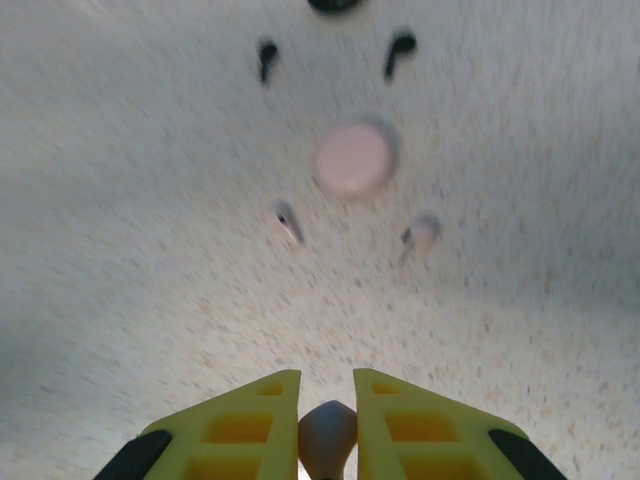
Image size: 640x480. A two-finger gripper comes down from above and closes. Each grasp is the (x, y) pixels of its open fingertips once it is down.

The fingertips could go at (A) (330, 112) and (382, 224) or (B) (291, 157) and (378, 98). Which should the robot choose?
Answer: A

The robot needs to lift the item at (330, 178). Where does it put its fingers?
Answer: [[311, 193], [403, 133]]

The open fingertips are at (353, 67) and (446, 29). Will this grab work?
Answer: Yes

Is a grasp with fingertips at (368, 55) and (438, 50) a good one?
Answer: Yes

